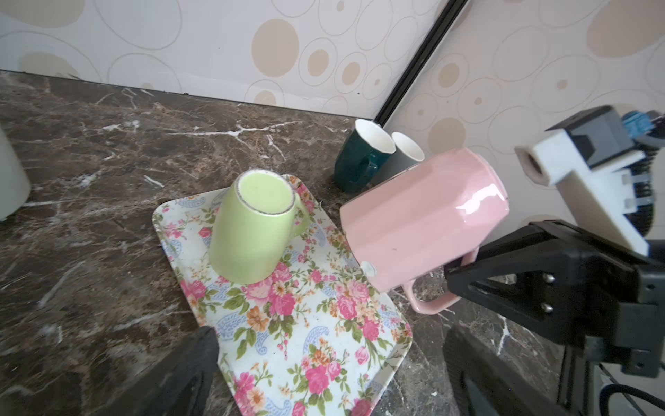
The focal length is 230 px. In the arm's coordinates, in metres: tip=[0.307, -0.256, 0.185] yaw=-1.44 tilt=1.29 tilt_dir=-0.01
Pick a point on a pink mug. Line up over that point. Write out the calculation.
Pink mug: at (421, 221)
Spot straight below the gripper: (244, 400)
Offset right in the image ≈ 0.070 m
Offset up in the image ≈ 0.081 m
Image right, in the arm's axes = (cos(yaw), sin(yaw)) = (cos(-1.44), sin(-1.44)) = (0.130, -0.991)
Image up, in the arm's axes = (-sin(yaw), cos(yaw)) = (0.991, 0.130)
Move = offset right · image right + offset up · image up = 0.070 · (0.130, -0.991) + 0.081 · (0.991, 0.130) = (0.089, -0.059) m
Target = tip + move = (0.307, -0.256) + (0.089, -0.059) = (0.396, -0.315) m
Distance to move = √(0.089² + (-0.059)²) = 0.107 m
Already lined up (within 0.02 m)? 0.107 ≥ 0.02, so no
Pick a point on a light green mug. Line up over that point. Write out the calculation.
Light green mug: at (255, 230)
Spot straight below the gripper: (244, 400)
Offset right in the image ≈ -0.034 m, ignoring height (the point only appears right of the landing spot because of the viewpoint)
Offset up in the image ≈ 0.102 m
Image right, in the arm's axes = (cos(yaw), sin(yaw)) = (cos(-1.44), sin(-1.44)) = (0.130, -0.991)
Image up, in the arm's axes = (-sin(yaw), cos(yaw)) = (0.991, 0.130)
Move = offset right · image right + offset up · image up = -0.034 · (0.130, -0.991) + 0.102 · (0.991, 0.130) = (0.097, 0.047) m
Target = tip + move = (0.307, -0.256) + (0.097, 0.047) = (0.404, -0.209) m
Distance to move = √(0.097² + 0.047²) = 0.108 m
Already lined up (within 0.02 m)? 0.108 ≥ 0.02, so no
